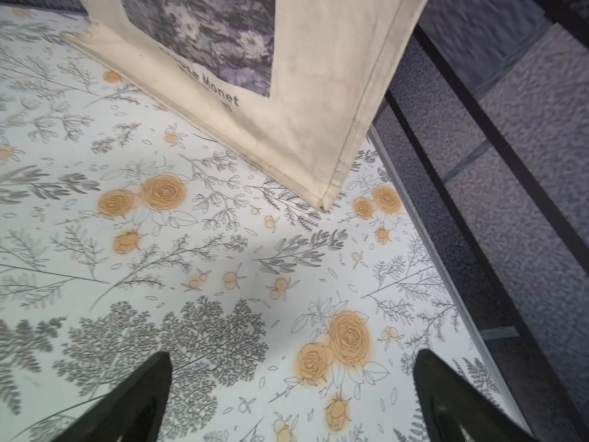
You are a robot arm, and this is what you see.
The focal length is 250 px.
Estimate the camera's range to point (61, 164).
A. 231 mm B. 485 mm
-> A.
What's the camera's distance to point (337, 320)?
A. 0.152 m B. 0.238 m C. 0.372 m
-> B.
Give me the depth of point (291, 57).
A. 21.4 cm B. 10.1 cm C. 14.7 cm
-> A.
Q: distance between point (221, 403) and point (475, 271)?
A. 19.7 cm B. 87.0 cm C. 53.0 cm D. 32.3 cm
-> D.
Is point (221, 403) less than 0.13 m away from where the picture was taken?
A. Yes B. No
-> B.
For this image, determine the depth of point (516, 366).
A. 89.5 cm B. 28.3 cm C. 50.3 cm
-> B.
